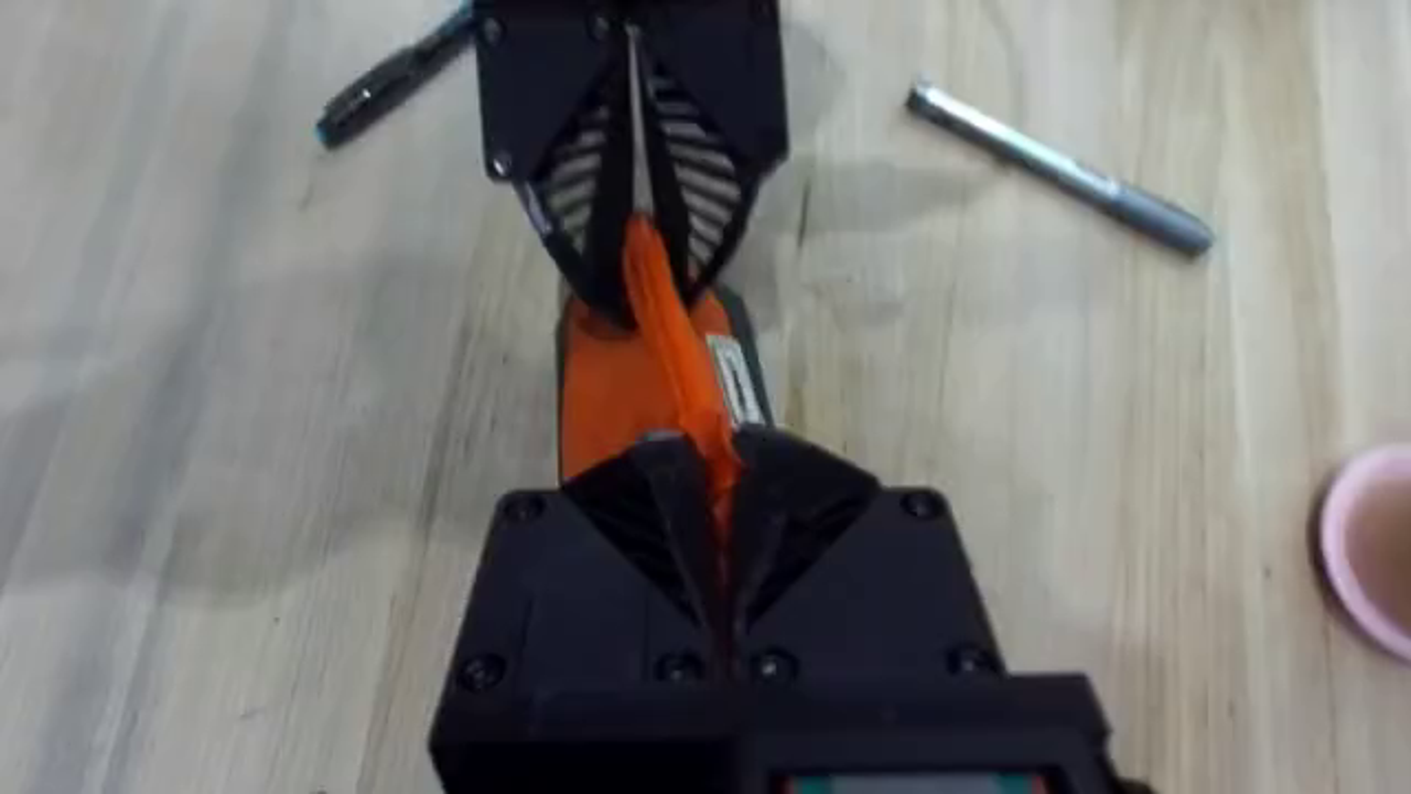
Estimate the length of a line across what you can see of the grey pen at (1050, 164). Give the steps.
Real size ≈ 13.9 cm
Opposite edges: (912, 95), (1209, 244)
Apparent size = √((1209 - 912)² + (244 - 95)²) = 332 px
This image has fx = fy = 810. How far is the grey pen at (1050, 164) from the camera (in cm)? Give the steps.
Distance from the camera = focal length × real size / apparent size = 810 × 13.9 / 332 = 33.9 cm
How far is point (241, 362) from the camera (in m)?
0.325
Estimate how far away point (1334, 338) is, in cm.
33.8
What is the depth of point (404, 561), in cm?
30.7
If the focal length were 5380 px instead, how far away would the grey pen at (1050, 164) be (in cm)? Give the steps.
Distance from the camera = focal length × real size / apparent size = 5380 × 13.9 / 332 = 225.2 cm
